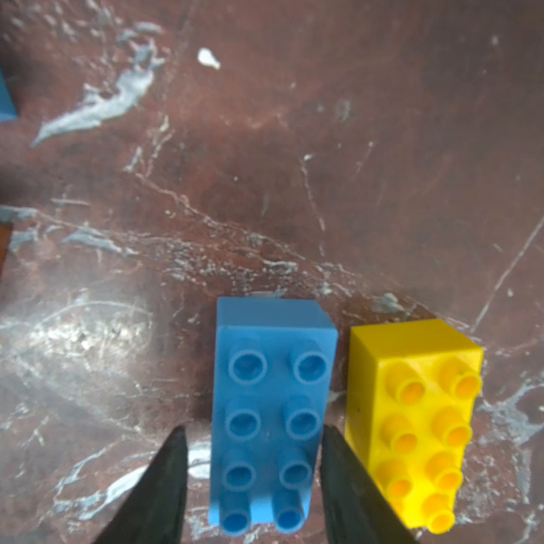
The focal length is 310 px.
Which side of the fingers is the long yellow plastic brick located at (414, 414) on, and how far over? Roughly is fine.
Roughly 5 centimeters right for the long yellow plastic brick located at (414, 414).
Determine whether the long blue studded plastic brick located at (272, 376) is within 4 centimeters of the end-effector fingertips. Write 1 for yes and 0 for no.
1
